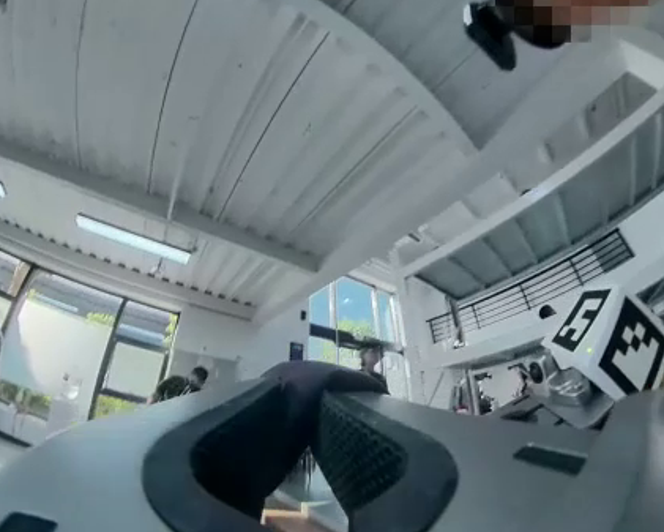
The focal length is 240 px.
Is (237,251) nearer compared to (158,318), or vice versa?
(237,251)

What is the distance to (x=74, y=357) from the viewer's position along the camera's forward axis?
2041mm

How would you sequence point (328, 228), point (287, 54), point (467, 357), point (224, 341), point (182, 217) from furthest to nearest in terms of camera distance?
point (224, 341) → point (328, 228) → point (182, 217) → point (287, 54) → point (467, 357)

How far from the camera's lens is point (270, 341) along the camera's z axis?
13.142 ft

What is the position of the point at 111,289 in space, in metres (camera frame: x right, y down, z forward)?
(-3.390, 0.377, 2.739)

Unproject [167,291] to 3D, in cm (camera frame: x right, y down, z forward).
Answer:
(-254.1, 40.3, 316.3)

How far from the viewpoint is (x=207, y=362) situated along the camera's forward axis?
2916mm

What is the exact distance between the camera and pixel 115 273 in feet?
8.827

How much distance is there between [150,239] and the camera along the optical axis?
1.790m

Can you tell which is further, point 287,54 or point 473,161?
point 473,161

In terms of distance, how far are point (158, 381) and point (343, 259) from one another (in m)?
3.264

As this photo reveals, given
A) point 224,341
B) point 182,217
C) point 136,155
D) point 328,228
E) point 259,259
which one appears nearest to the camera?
point 136,155

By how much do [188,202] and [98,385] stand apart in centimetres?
297.2

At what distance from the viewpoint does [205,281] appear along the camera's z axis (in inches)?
129.20

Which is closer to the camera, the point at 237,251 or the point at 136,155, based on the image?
the point at 136,155

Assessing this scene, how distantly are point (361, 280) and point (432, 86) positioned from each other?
567.0 cm

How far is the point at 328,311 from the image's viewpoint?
550.3cm

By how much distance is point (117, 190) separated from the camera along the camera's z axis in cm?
155.8

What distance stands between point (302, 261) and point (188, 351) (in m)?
2.061

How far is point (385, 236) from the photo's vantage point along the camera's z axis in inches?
82.26

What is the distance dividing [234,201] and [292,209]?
549mm

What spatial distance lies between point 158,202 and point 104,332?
2470 mm

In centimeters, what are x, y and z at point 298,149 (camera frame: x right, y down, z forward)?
(-22.6, -86.7, 164.8)
